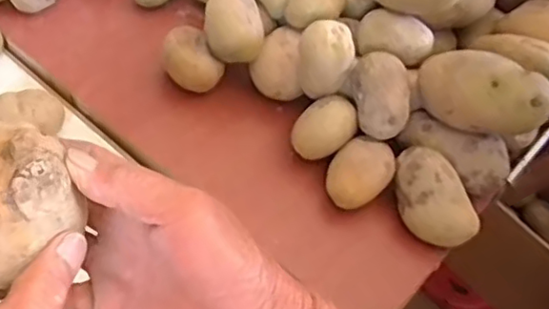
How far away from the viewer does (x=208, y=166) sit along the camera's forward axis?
1.841 ft

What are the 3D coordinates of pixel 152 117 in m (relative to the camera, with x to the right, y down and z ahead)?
(-0.117, -0.035, 0.580)

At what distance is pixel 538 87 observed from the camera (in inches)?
20.69

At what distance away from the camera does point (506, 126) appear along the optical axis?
0.535m

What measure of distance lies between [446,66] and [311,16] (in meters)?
0.127

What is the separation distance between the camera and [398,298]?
516 millimetres

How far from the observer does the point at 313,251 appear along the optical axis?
530 mm

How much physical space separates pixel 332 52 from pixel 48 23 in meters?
0.309

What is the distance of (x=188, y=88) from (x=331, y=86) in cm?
13.3

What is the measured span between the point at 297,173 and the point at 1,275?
33.2 cm

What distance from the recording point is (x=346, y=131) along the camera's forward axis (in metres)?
0.547

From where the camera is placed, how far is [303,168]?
1.874ft

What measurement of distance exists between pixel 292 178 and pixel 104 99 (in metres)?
0.193

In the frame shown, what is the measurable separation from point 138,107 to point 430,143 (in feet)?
0.863

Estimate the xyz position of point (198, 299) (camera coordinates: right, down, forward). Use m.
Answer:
(-0.037, 0.069, 0.296)

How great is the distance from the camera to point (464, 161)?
56.3cm

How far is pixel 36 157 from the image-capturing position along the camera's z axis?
0.279 meters

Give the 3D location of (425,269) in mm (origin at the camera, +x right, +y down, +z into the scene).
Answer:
(116, 92, 531)
